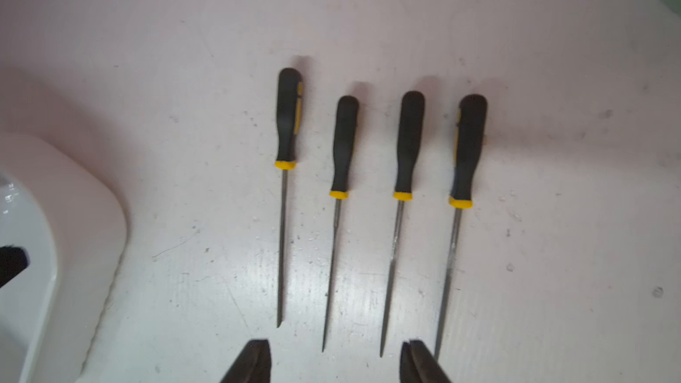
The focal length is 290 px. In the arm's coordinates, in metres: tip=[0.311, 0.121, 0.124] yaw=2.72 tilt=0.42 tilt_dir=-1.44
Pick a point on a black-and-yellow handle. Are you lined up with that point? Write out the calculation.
Black-and-yellow handle: pixel (473, 104)
Spot straight below the gripper: (379, 248)
Offset right in the picture ≈ 0.053 m
Offset up in the picture ≈ 0.088 m
Picture right, in the arm's axes = (cos(yaw), sin(yaw)) = (cos(2.72), sin(2.72)) = (-0.912, 0.409)
Picture up, in the arm's axes = (-sin(yaw), cos(yaw)) = (-0.409, -0.912)
Move = offset right × picture right + offset up × picture up = 0.053 × (-0.912, 0.409) + 0.088 × (-0.409, -0.912) = (-0.084, -0.059) m
Goal = tip + move = (0.311, 0.121) + (-0.084, -0.059) = (0.227, 0.062) m
Length of the move = √((-0.084)² + (-0.059)²) = 0.103 m
Lined up (within 0.02 m)? 0.103 ≥ 0.02, so no
